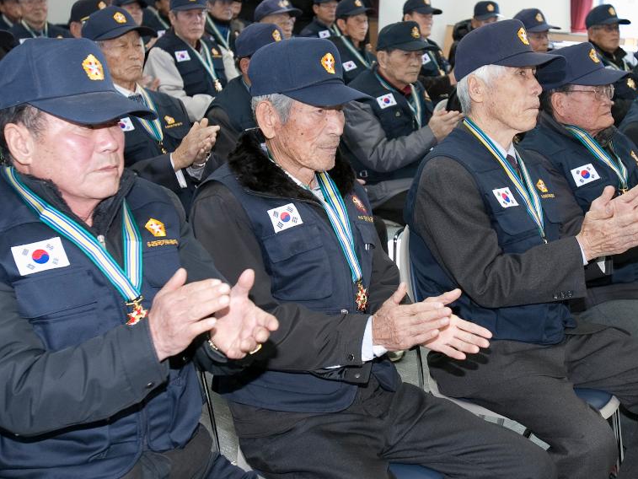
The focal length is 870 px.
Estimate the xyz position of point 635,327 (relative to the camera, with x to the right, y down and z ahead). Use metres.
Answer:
(0.94, 0.26, 2.52)

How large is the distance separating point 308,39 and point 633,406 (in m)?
1.30

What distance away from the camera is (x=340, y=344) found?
1811mm

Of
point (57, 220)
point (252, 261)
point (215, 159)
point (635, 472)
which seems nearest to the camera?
point (57, 220)

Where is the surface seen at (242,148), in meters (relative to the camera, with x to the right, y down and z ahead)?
(-0.17, -0.21, 2.00)

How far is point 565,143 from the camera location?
263cm

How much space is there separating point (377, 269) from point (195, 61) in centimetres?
328

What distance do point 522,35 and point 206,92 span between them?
10.0 ft

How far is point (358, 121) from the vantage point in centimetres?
387

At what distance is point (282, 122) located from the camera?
201 centimetres

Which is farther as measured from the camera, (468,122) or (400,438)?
(468,122)

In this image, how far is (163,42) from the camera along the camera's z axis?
5.14 meters

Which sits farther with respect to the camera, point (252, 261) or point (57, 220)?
point (252, 261)

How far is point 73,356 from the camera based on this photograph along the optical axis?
1.42 metres

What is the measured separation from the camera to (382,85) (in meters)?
4.19

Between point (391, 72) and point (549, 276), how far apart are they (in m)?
2.28

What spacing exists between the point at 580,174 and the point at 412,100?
1.80 meters

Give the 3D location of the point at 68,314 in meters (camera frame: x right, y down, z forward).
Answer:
(-0.42, 0.13, 1.54)

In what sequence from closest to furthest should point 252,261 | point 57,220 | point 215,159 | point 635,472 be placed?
point 57,220
point 252,261
point 635,472
point 215,159

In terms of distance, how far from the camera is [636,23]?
8.76m

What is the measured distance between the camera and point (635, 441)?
7.60 ft

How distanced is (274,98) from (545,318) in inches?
35.1

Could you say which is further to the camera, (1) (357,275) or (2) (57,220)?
(1) (357,275)
